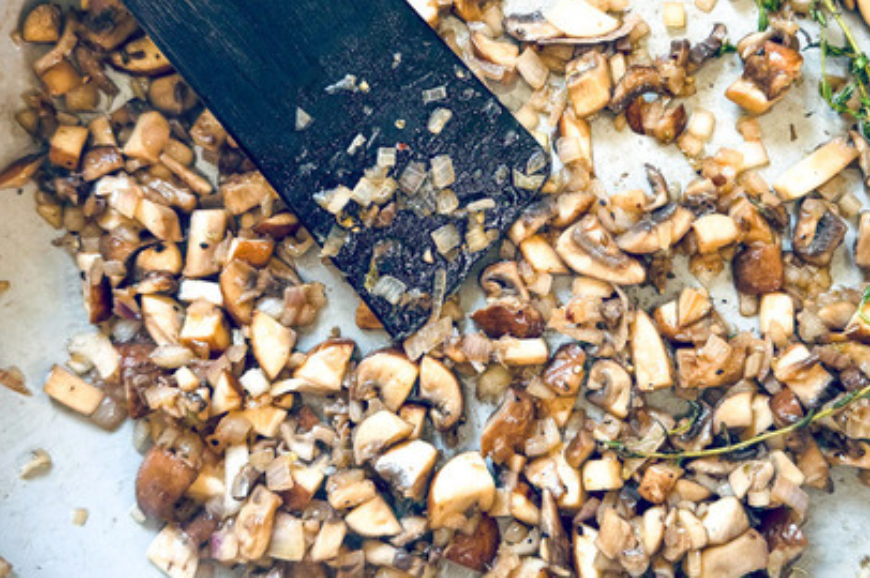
The sliced mushroom @ <558, 37> is at a depth of 0.28 m.
